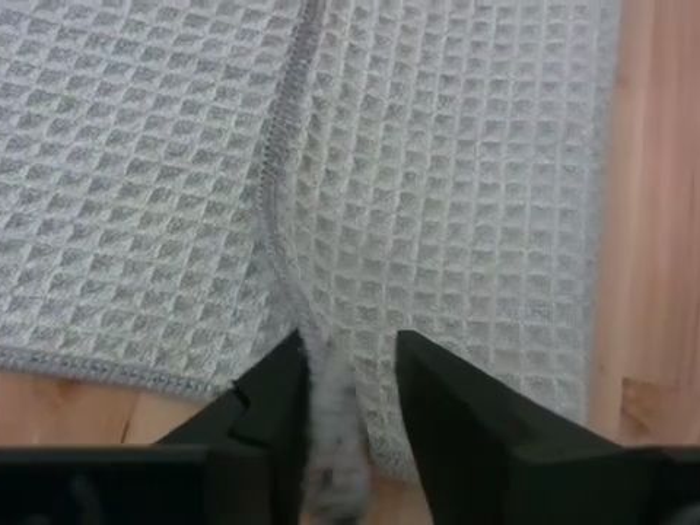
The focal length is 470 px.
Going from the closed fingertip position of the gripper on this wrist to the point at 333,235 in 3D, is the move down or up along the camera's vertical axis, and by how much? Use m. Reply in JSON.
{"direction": "up", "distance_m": 0.028}

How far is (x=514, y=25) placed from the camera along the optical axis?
16.2 cm

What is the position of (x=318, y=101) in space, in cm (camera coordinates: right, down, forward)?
(-1.0, -4.7, 13.9)

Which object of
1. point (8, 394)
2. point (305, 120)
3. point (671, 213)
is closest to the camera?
point (8, 394)

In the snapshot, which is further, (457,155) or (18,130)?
(457,155)

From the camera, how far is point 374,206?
0.450 ft

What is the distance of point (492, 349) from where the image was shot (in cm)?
13.8

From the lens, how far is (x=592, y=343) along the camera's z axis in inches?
5.81

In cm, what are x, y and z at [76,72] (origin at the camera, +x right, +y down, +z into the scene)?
(-7.5, -5.2, 12.3)

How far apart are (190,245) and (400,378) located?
0.064m

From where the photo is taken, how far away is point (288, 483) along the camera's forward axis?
68 mm

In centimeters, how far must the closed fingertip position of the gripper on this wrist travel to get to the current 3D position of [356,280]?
2.4

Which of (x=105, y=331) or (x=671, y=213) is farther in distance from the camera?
(x=671, y=213)

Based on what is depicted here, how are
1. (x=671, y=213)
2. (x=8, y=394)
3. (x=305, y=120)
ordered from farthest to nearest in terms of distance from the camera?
(x=671, y=213)
(x=305, y=120)
(x=8, y=394)

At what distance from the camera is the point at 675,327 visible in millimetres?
156

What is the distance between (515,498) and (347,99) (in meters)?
0.116

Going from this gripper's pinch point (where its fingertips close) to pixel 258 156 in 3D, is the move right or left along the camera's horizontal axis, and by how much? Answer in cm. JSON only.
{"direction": "left", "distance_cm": 2.7}

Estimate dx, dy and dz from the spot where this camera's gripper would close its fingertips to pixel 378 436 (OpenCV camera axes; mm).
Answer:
(5, 23, 8)

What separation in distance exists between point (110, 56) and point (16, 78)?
0.081 feet

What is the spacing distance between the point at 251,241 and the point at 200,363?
0.035 metres

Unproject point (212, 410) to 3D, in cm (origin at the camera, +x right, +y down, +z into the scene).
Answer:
(-2.0, 2.1, 6.5)

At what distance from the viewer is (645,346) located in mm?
152

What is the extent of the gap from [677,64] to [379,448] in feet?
0.556

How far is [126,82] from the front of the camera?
0.126 meters

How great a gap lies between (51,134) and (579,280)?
0.157 m

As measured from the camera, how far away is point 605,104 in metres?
0.165

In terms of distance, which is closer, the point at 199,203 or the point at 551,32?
the point at 199,203
